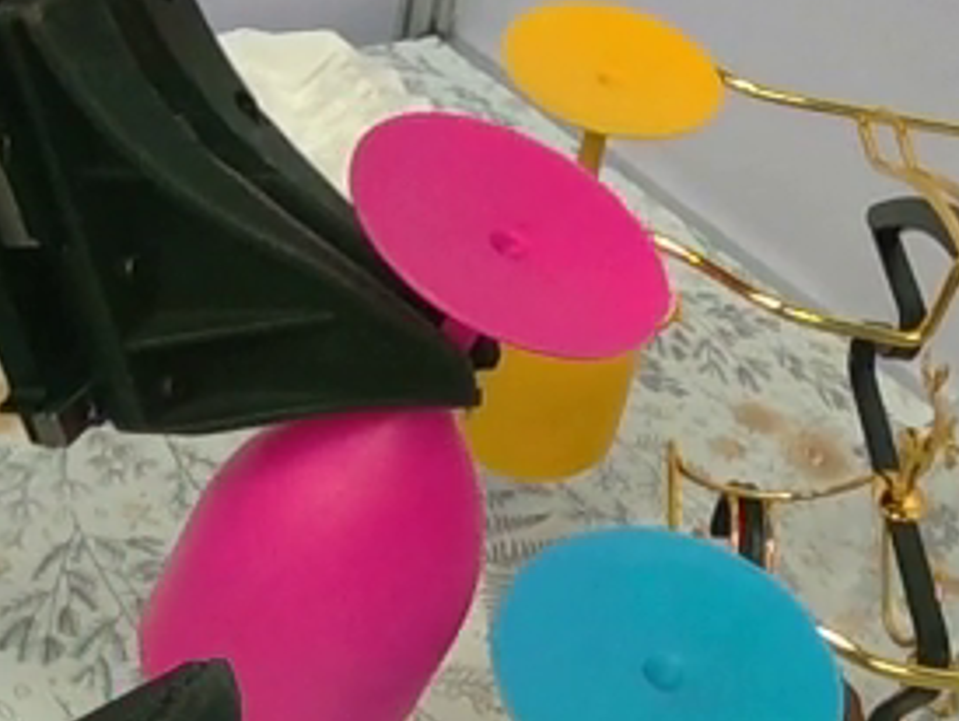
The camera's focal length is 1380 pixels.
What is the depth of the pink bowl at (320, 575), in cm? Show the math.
True span: about 7.1 cm
Edges: (201, 505), (446, 647)
Span in the image = sqrt((446 - 201)^2 + (647 - 505)^2) = 283 px
Depth = focal length * true span / span in the image = 1380 * 7.1 / 283 = 34.6 cm
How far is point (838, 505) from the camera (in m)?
0.757
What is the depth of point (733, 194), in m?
0.940
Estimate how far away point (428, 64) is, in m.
1.012
